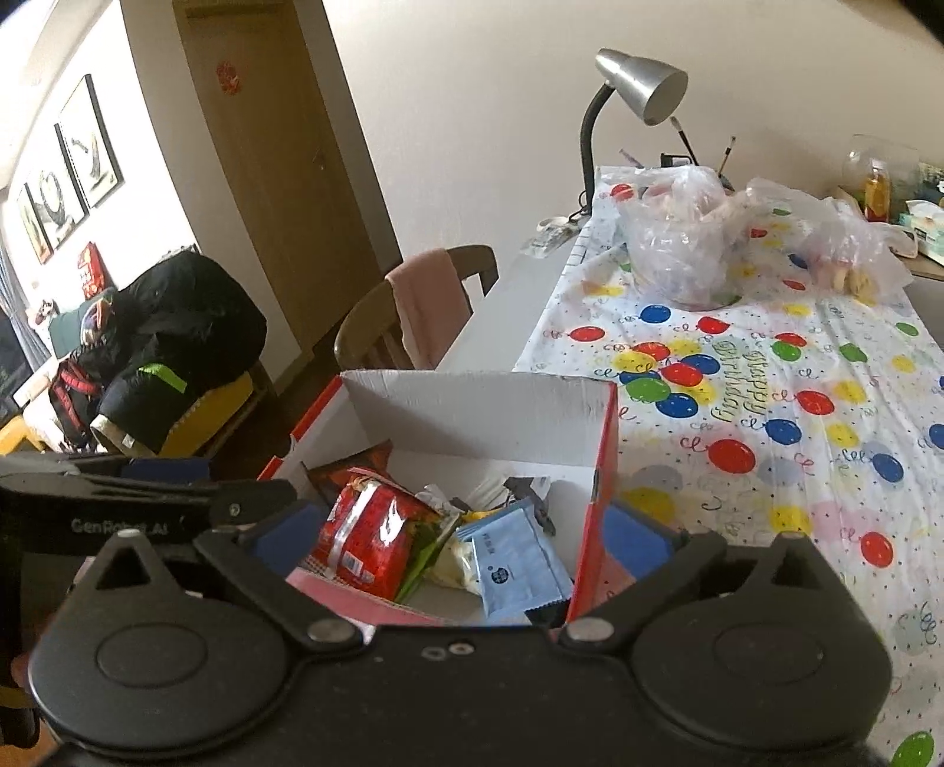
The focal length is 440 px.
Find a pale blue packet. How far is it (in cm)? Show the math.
Pixel: (519, 579)
Edge pixels: (477, 573), (553, 550)
Apparent size = sqrt((553 - 477)^2 + (573 - 550)^2) = 79 px
True size: about 5.0 cm
Depth = focal length * true size / apparent size = 440 * 5.0 / 79 = 27.8 cm
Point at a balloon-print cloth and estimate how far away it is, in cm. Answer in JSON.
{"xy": [795, 406], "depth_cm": 36.1}
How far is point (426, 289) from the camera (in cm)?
81.5
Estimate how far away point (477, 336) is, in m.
0.609
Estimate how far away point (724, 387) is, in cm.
41.3
